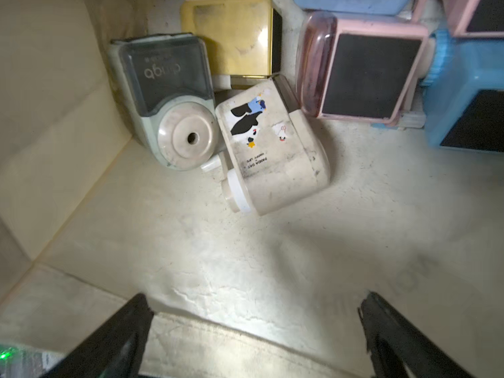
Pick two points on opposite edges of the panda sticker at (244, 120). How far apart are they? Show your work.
Physical size ≈ 2.8 cm
Opposite edges: (239, 141), (251, 100)
Size in pixels = √((251 − 239)² + (141 − 100)²) = 43 px
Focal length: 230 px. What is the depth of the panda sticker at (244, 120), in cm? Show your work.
Depth = focal length × physical size / size in pixels = 230 × 2.8 / 43 = 15.0 cm
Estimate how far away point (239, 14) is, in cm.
15.1
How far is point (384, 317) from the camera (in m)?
0.079
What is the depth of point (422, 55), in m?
0.133
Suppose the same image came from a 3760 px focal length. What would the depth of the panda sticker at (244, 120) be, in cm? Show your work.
Depth = focal length × physical size / size in pixels = 3760 × 2.8 / 43 = 244.8 cm
